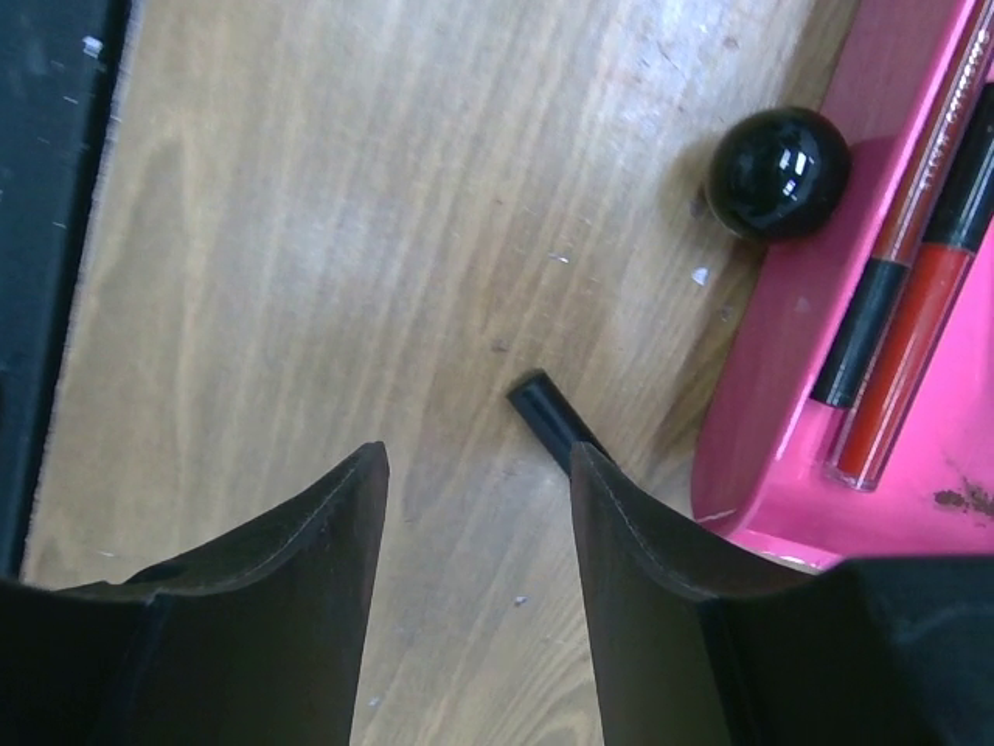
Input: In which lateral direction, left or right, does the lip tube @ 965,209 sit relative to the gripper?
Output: Right
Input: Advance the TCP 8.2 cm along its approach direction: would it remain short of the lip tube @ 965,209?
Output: No
